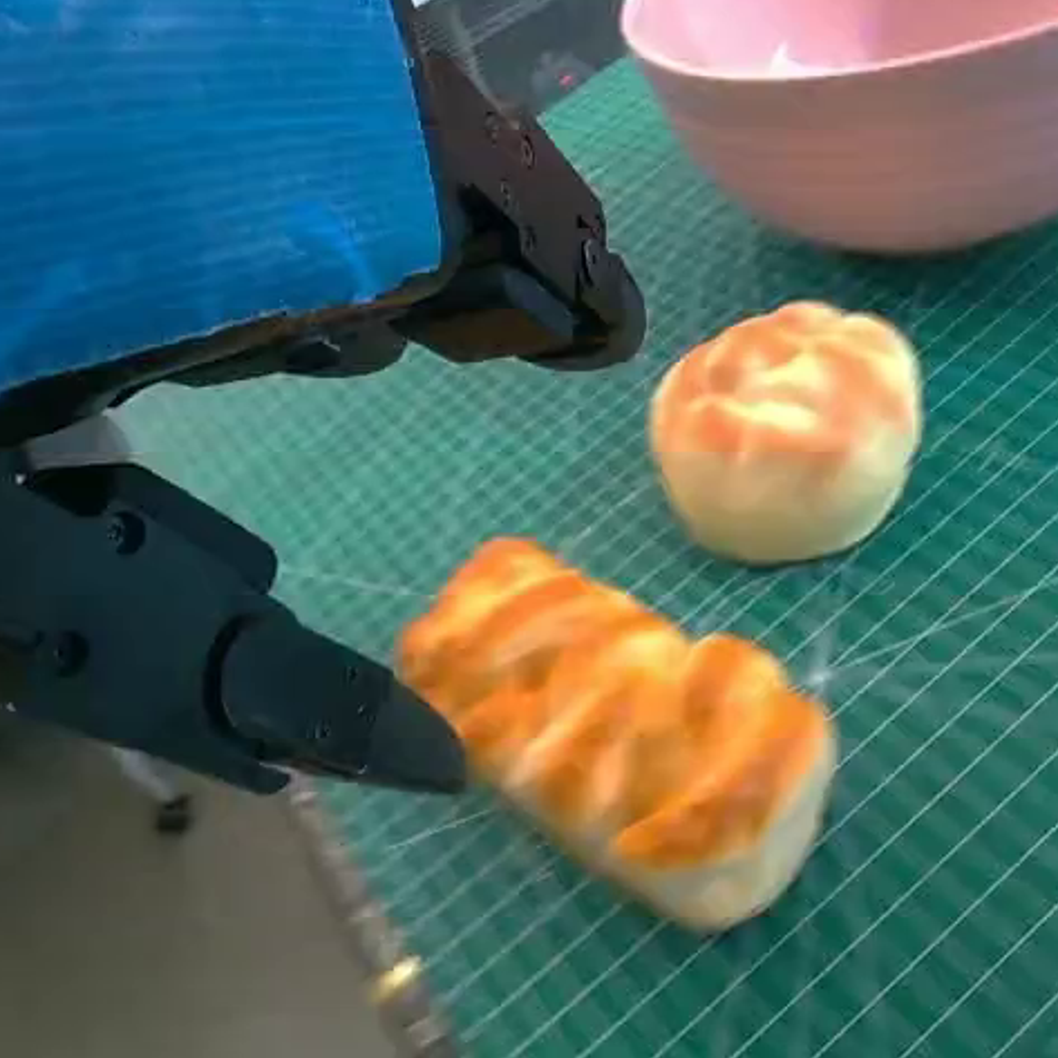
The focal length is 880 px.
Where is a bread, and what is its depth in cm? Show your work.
Location: (660, 752)
Opposite edges: (437, 601), (809, 845)
Apparent size = √((809 - 437)² + (845 - 601)²) = 445 px
Real size ≈ 10.4 cm
Depth = focal length · real size / apparent size = 880 · 10.4 / 445 = 20.6 cm
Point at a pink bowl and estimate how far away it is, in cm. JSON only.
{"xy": [880, 119], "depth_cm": 23.3}
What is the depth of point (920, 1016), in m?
0.177
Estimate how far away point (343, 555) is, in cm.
32.6
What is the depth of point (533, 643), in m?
0.212
